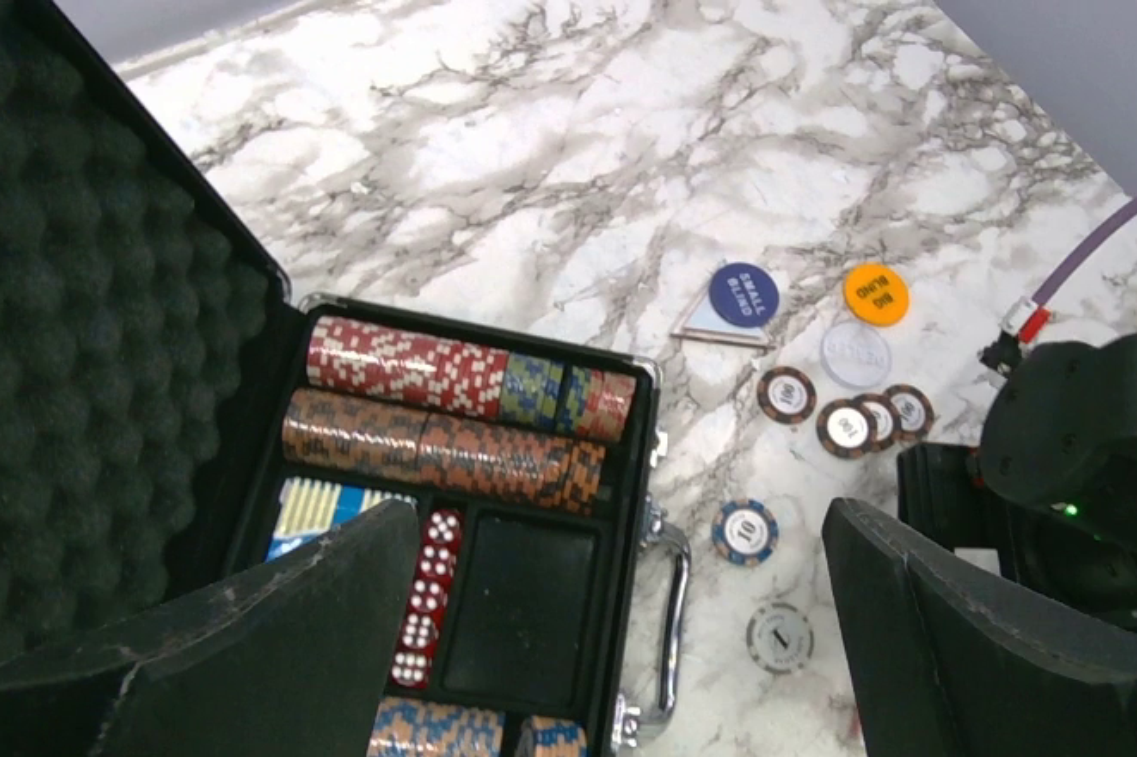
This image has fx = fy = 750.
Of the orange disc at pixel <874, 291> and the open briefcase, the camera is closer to the open briefcase.
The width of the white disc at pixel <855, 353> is 51 millimeters.
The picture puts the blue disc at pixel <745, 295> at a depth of 498 millimeters.
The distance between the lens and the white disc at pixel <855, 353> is 510 millimeters.
